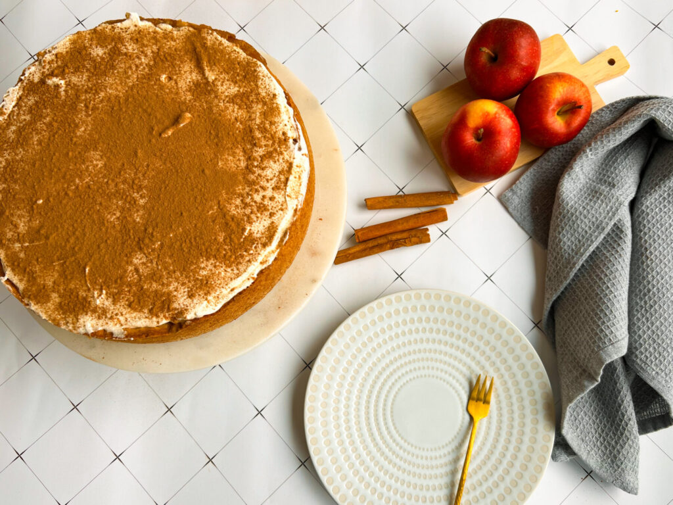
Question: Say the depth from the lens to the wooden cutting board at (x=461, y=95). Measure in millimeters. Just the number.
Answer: 612

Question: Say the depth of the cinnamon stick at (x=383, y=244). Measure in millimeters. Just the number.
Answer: 589

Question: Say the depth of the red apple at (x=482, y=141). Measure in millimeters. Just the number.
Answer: 562

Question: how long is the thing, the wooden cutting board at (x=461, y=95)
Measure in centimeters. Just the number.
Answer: 18.5

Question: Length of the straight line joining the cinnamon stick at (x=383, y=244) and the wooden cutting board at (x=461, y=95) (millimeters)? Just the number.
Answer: 149

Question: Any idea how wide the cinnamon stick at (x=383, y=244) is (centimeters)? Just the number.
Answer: 1.2

